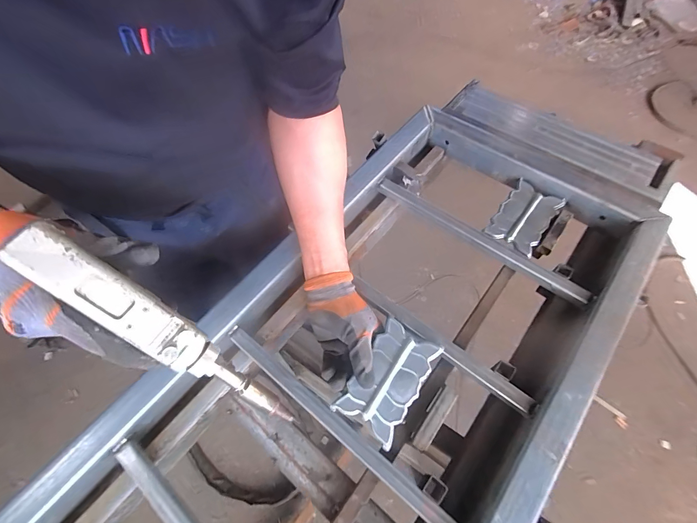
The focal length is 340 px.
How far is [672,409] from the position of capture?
1279mm

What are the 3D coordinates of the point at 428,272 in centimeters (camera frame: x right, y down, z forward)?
(35.5, 4.7, 152.0)

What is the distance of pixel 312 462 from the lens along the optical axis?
433 mm

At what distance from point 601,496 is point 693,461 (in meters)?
0.391

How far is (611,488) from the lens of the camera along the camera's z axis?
1.128m

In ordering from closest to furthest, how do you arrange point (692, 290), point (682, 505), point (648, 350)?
1. point (682, 505)
2. point (648, 350)
3. point (692, 290)

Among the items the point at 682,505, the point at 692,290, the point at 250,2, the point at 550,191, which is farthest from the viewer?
the point at 692,290

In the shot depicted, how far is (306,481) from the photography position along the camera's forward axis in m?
0.425

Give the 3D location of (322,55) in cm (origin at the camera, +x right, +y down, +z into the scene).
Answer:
(-2.5, -19.3, 31.9)

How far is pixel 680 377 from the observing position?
1328 millimetres

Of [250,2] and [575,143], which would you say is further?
[575,143]

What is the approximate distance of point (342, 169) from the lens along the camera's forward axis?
0.443m

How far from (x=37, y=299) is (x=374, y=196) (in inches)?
19.29

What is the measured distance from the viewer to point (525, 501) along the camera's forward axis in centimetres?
35.5

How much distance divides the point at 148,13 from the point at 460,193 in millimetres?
1387

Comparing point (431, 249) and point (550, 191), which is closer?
point (550, 191)

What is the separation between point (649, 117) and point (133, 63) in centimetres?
282.8

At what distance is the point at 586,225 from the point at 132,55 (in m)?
0.686

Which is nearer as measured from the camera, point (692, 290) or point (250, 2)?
point (250, 2)

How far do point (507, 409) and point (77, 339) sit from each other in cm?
47.2

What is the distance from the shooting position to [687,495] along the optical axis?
1130 millimetres

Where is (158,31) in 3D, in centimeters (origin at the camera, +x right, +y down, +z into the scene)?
(-11.6, -14.0, 20.8)

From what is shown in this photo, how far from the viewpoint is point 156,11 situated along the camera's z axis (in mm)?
197
